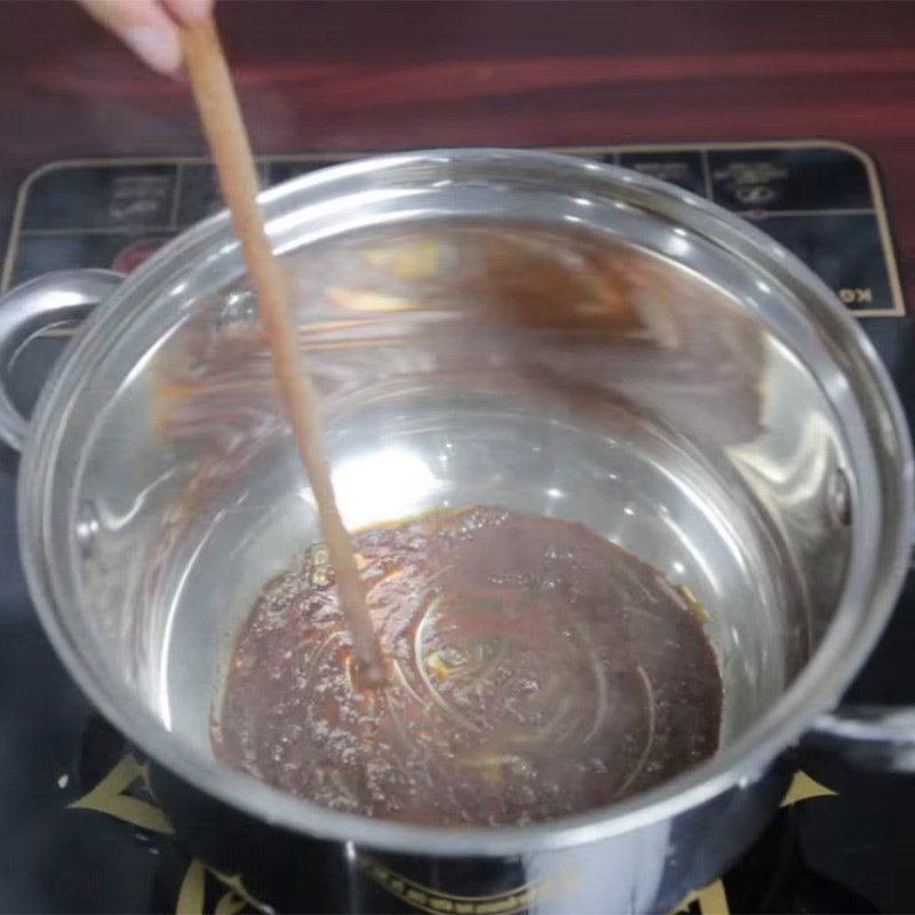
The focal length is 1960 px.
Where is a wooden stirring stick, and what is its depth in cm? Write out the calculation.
Pixel: (278, 320)
Edge pixels: (196, 28), (374, 682)
Size in the image = √((374 − 196)² + (682 − 28)²) = 678 px
Physical size ≈ 18.0 cm
Depth = focal length × physical size / size in the image = 1960 × 18.0 / 678 = 52.0 cm
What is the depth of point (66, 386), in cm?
53.7
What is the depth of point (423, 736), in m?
0.565
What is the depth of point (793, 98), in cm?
69.0
